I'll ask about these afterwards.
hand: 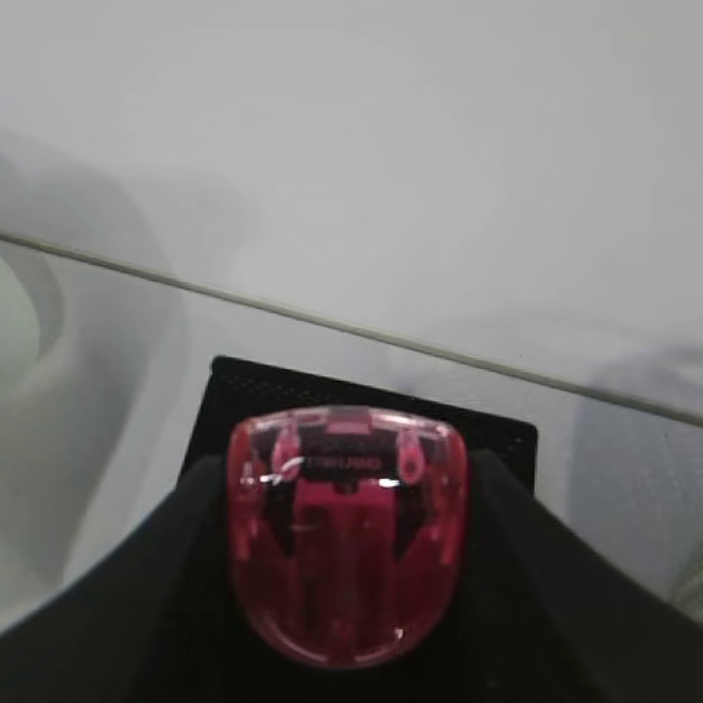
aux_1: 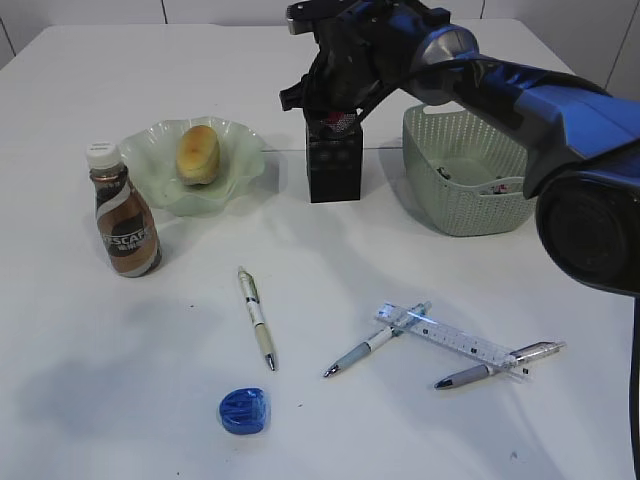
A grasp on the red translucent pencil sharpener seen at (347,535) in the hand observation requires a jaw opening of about 1.4 inches.
